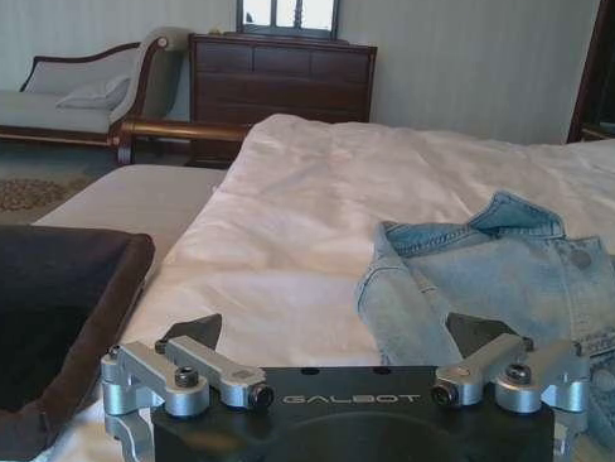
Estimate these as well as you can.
whats closer to the camera the spot at pixel (x=503, y=202) or the spot at pixel (x=195, y=9)
(a) the spot at pixel (x=503, y=202)
(b) the spot at pixel (x=195, y=9)
(a)
What's farther from the viewpoint: the spot at pixel (x=14, y=129) or the spot at pixel (x=286, y=203)?
(a) the spot at pixel (x=14, y=129)
(b) the spot at pixel (x=286, y=203)
(a)
Can you tell how far the spot at pixel (x=534, y=148) is from the camera?
(a) 3.48 metres
(b) 1.70 metres
(c) 0.40 metres
(d) 0.83 metres
(b)
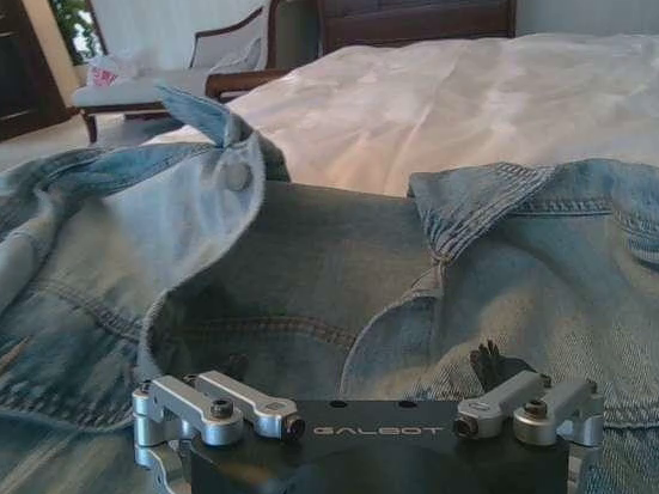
whats closer to the camera the spot at pixel (x=41, y=324) or the spot at pixel (x=190, y=47)
(a) the spot at pixel (x=41, y=324)
(b) the spot at pixel (x=190, y=47)
(a)
What's farther from the viewpoint: the spot at pixel (x=127, y=279) or the spot at pixel (x=519, y=343)?
(a) the spot at pixel (x=127, y=279)
(b) the spot at pixel (x=519, y=343)
(a)
Can you tell how far the spot at pixel (x=559, y=266) is from the camera?
(a) 0.28 metres
(b) 0.20 metres
(c) 0.14 metres
(a)
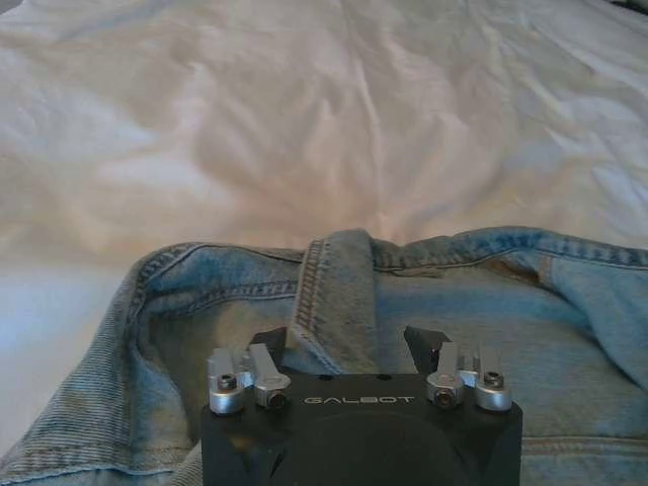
whats closer to the camera the spot at pixel (x=199, y=97) or the spot at pixel (x=596, y=306)
(a) the spot at pixel (x=596, y=306)
(b) the spot at pixel (x=199, y=97)
(a)
What's farther from the viewpoint: the spot at pixel (x=265, y=151) or the spot at pixel (x=176, y=169)?
(a) the spot at pixel (x=265, y=151)
(b) the spot at pixel (x=176, y=169)
(a)
Can you tell how far the spot at pixel (x=569, y=268) is from the camera?
(a) 0.54 metres
(b) 0.33 metres
(c) 0.20 metres
(d) 0.90 metres
(b)
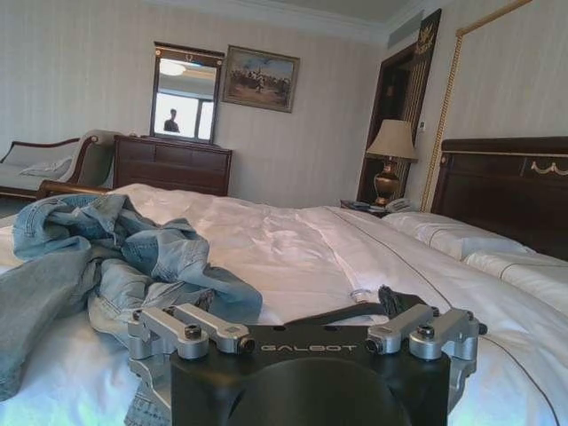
whats closer to the camera the spot at pixel (x=355, y=177) or the spot at pixel (x=264, y=209)
(a) the spot at pixel (x=355, y=177)
(b) the spot at pixel (x=264, y=209)
(b)
What's farther from the viewpoint: the spot at pixel (x=351, y=229) or the spot at pixel (x=497, y=311)?
(a) the spot at pixel (x=497, y=311)
(b) the spot at pixel (x=351, y=229)
(b)
Can you tell how far the spot at pixel (x=363, y=285) is from the camera?
(a) 0.95 metres
(b) 4.60 metres
(c) 1.61 metres
(d) 2.72 metres
(a)
